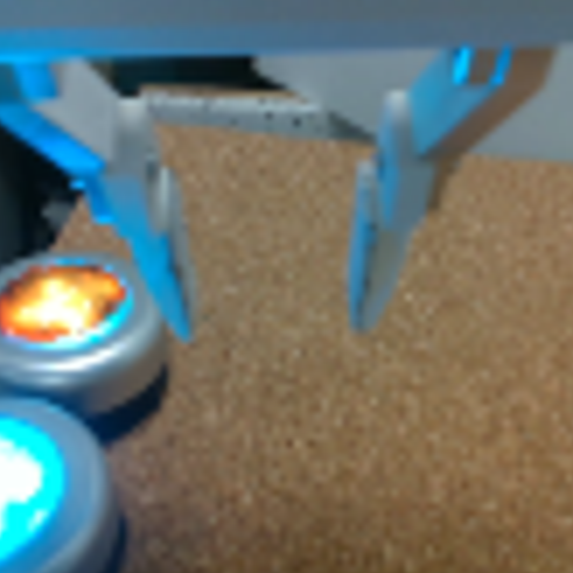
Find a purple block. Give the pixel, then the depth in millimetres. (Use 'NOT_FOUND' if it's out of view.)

NOT_FOUND

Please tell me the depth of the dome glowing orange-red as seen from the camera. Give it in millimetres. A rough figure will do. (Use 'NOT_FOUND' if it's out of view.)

244 millimetres

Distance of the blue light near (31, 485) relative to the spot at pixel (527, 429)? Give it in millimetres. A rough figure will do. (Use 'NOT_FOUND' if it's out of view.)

172 millimetres

